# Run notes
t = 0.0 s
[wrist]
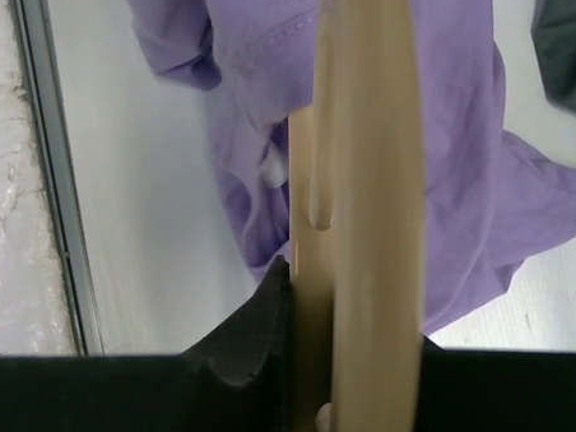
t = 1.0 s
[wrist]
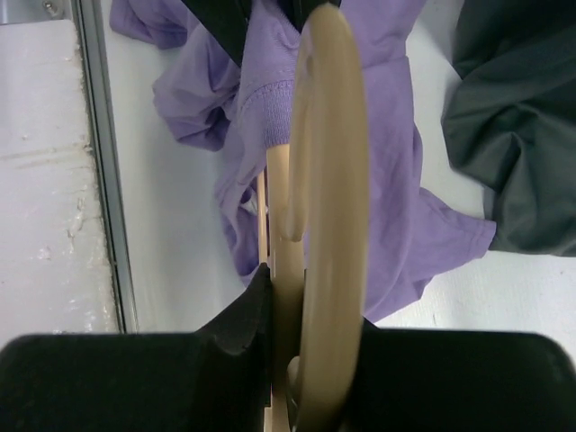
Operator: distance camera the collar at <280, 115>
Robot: 11.3 centimetres
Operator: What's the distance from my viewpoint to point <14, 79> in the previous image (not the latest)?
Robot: 32.4 centimetres
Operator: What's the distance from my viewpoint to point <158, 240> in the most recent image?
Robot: 32.2 centimetres
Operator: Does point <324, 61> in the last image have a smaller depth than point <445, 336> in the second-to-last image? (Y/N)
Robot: Y
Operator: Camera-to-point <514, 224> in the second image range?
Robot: 34.0 centimetres
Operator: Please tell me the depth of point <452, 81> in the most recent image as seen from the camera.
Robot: 37.0 centimetres
